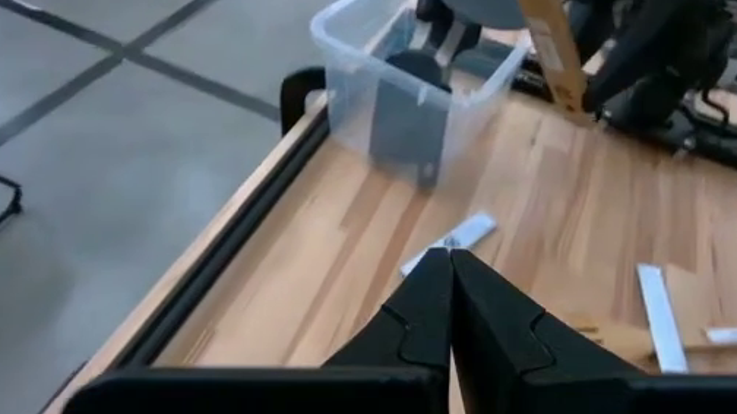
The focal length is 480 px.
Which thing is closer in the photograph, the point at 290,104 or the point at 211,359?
the point at 211,359

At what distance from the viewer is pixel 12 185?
1.40m

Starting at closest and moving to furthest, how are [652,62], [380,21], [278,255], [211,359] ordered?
[652,62], [211,359], [278,255], [380,21]

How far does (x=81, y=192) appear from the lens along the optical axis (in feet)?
4.98

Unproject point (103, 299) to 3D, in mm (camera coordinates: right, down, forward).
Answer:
(-699, 243, 1307)

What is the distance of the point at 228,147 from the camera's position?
167.5 cm

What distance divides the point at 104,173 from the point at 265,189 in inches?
51.01

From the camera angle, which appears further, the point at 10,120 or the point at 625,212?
the point at 10,120

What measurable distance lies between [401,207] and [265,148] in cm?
125.2

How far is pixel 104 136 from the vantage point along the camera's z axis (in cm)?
166.6

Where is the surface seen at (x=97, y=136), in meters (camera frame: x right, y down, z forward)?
(-0.914, -0.238, 1.664)

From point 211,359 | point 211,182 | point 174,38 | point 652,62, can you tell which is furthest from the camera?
point 174,38

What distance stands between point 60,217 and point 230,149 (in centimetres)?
53.0

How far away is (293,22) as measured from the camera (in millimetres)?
2185

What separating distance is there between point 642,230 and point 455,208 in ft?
0.71

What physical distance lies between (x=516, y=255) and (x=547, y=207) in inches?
3.25

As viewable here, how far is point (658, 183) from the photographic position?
0.56 m

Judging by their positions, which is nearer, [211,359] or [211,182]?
[211,359]

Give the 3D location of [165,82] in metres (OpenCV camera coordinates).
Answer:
(-0.772, -0.477, 1.863)

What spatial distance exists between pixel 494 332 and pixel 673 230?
56.1 centimetres

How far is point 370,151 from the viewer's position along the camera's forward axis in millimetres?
532

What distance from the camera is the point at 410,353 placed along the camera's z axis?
6.3cm

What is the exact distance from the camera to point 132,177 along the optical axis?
156.3cm
